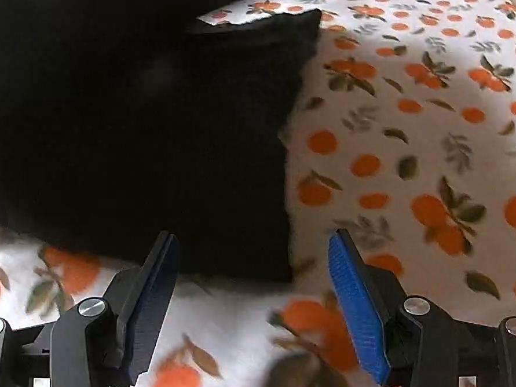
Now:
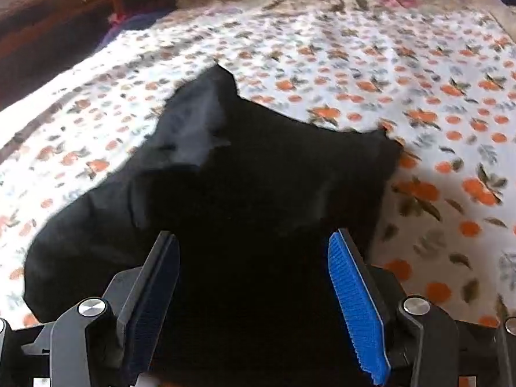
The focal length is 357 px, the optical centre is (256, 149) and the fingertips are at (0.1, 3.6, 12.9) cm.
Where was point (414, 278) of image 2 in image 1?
[340, 151]
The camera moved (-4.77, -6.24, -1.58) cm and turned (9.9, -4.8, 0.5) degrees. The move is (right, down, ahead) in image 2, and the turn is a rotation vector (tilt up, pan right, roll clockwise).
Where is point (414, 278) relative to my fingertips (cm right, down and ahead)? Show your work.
Same point in image 1: (340, 151)
Lens distortion: too large to triangulate
Estimated depth ≈ 25.4 cm
Right of the camera ≈ 12.7 cm
Down from the camera ≈ 10.4 cm
Offset = (right, down, depth) − fingertips = (12.7, 10.4, 25.4) − (0.1, 3.6, 12.9) = (12.6, 6.8, 12.5) cm
Is that point where the fingertips would close? no
